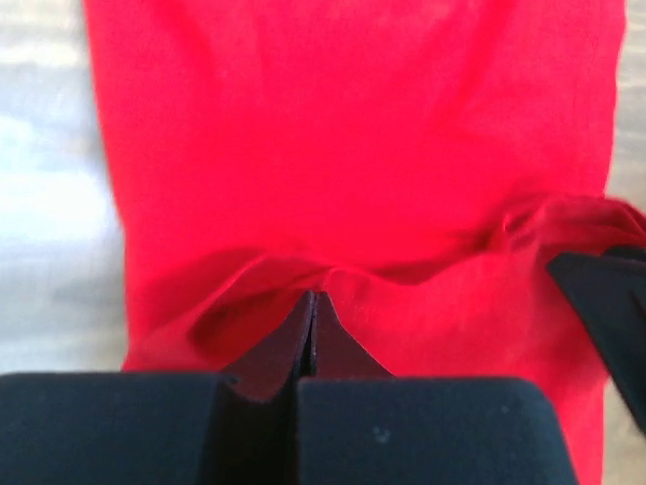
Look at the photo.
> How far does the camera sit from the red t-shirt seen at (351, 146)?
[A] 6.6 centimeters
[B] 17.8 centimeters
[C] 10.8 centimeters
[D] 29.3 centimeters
B
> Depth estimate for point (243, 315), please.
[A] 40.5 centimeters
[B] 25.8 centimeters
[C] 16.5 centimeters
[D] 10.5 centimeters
C
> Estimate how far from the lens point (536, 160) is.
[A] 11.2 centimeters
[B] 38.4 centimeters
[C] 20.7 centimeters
C
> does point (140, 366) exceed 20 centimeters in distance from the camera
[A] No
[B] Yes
A
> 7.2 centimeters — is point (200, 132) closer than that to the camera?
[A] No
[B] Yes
A
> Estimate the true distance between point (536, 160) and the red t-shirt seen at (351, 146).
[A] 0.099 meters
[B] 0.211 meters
A
